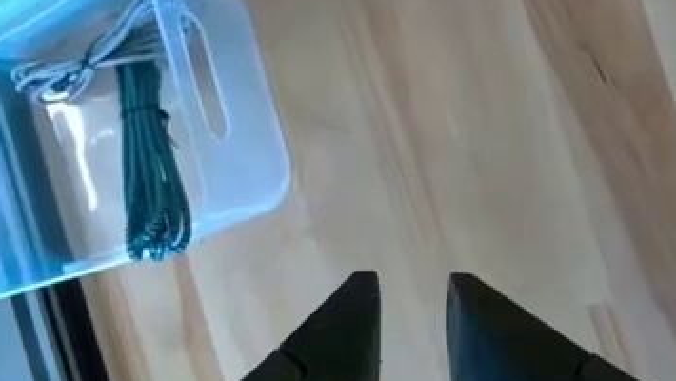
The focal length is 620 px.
**i need the depth for the spot at (208, 368)**
Relative to the camera, the spot at (208, 368) sits at a depth of 37 centimeters.

**Find the depth of the spot at (515, 360).**
Seen from the camera, the spot at (515, 360) lies at a depth of 7 centimeters.

**Calculate the distance from the spot at (471, 124) to the spot at (452, 181).**
A straight line from the spot at (471, 124) to the spot at (452, 181) would be 3 centimeters long.

